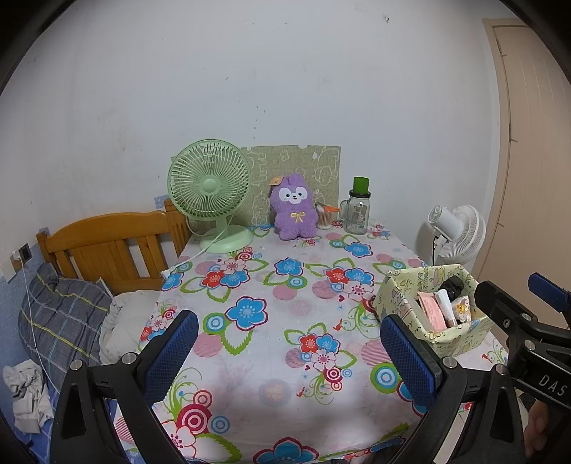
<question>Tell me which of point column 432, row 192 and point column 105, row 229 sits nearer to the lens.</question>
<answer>point column 105, row 229</answer>
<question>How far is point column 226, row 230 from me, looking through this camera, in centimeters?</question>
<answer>68.4</answer>
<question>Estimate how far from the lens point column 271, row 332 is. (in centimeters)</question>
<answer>37.3</answer>
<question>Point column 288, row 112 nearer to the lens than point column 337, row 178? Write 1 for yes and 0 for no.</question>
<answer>1</answer>
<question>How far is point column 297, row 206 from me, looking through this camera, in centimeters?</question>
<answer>67.4</answer>
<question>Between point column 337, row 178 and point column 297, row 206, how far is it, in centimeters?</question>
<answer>22.1</answer>
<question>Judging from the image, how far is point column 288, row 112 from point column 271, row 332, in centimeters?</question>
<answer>66.0</answer>
